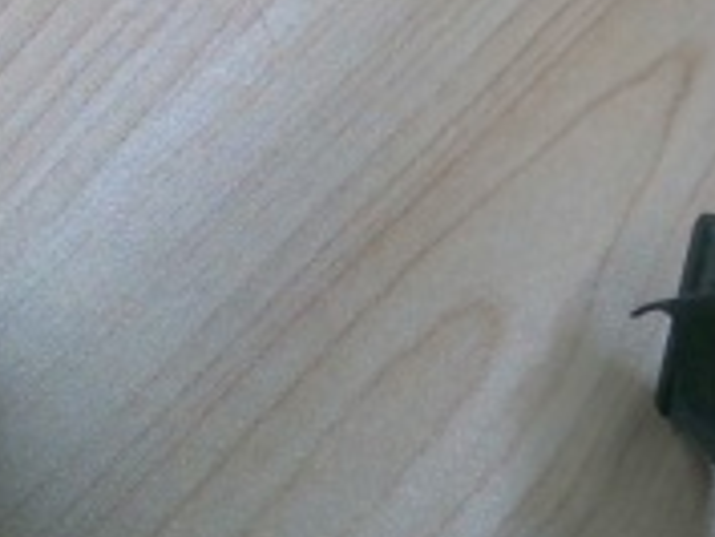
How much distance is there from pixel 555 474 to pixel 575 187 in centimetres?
3.7

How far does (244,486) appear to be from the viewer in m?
0.095

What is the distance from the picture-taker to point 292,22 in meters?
0.122

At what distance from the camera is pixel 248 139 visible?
0.371 ft

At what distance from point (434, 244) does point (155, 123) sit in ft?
0.128

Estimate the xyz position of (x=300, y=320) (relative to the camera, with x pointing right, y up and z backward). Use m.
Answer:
(-0.007, -0.006, -0.104)

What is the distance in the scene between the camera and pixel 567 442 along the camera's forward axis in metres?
0.102

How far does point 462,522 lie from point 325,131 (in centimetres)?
5.1

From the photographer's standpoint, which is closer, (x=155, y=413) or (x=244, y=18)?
(x=155, y=413)

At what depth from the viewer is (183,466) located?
9.5 cm

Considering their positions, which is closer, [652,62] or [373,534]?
[373,534]

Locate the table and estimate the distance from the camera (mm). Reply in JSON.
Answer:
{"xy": [341, 50], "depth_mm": 121}

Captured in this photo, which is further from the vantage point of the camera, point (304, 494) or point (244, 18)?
point (244, 18)

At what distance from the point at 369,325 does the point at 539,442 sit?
0.023 metres

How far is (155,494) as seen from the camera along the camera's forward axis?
9.3 cm

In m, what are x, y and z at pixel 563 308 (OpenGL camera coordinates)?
(0.024, -0.005, -0.109)

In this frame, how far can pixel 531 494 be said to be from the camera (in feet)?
0.325

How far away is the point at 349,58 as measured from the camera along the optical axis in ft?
0.395
